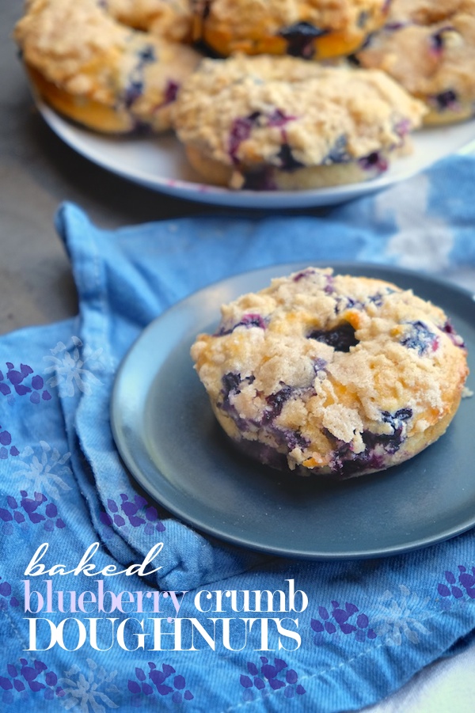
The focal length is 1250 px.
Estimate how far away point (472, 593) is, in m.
0.37
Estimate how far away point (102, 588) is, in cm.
37.3
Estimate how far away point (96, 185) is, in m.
0.57
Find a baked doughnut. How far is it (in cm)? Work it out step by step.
Position in the image: (332, 374)
Edges: (196, 367), (465, 379)
Size in pixels = √((465 - 196)² + (379 - 367)²) = 269 px
True size ≈ 8.3 cm
Depth = focal length × true size / size in pixels = 1250 × 8.3 / 269 = 38.6 cm
